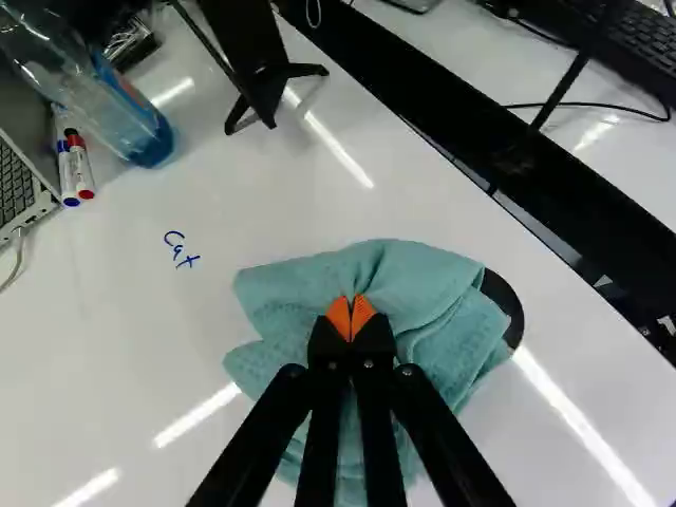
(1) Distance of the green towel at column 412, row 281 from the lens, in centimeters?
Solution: Roughly 19.1 centimeters.
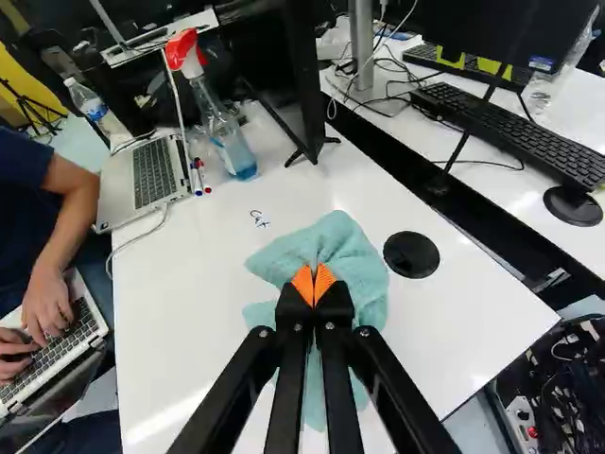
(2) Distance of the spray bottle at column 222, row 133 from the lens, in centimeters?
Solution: Roughly 45.3 centimeters.
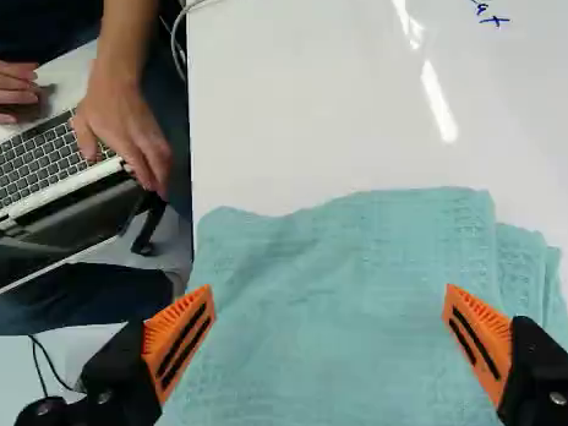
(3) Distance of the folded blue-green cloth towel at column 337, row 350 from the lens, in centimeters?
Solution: Roughly 18.2 centimeters.
